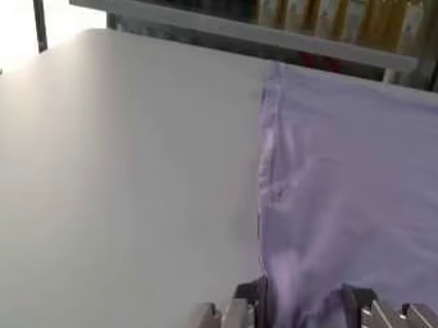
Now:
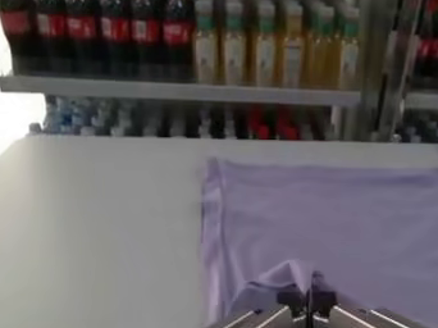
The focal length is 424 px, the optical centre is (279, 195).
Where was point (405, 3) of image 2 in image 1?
out of view
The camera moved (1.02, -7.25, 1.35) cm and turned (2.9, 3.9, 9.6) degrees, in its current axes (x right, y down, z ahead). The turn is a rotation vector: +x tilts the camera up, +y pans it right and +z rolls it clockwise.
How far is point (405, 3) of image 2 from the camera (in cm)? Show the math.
In image 1: out of view, so can't triangulate
Estimated depth ≈ 91.8 cm
